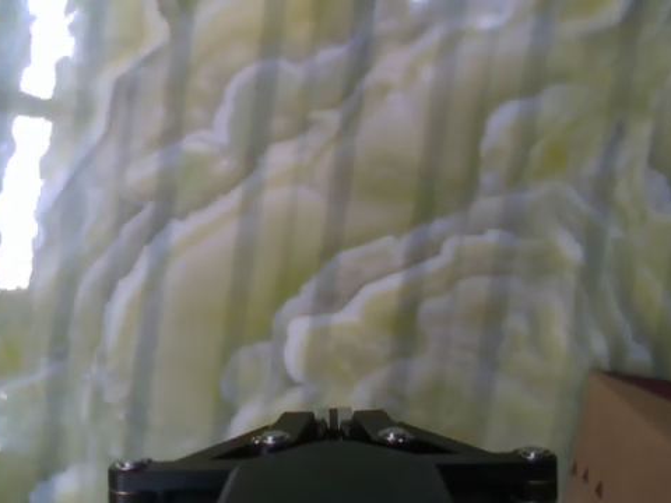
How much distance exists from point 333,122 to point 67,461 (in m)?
0.20

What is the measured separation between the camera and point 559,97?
28.1 cm

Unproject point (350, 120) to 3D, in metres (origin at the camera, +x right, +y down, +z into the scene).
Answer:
(0.007, -0.059, 0.284)

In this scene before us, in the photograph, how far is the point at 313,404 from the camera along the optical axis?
0.972 feet

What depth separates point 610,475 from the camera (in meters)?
0.24

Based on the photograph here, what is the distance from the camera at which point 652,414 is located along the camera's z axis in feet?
0.77

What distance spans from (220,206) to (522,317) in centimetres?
14.8

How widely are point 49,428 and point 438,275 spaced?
19.5 cm

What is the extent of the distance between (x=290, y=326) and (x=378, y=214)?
2.60 inches

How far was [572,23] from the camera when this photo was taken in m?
0.28

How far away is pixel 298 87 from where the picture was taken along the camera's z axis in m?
0.28

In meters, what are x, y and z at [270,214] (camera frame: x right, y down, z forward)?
(-0.030, -0.017, 0.289)

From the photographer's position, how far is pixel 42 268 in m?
0.29

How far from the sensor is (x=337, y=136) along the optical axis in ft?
0.94

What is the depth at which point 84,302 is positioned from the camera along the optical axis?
295 millimetres

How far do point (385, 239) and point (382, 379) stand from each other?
65 millimetres

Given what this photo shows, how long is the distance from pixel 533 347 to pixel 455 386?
4.0 cm

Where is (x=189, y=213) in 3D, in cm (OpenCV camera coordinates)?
(-6.7, -1.8, 29.0)
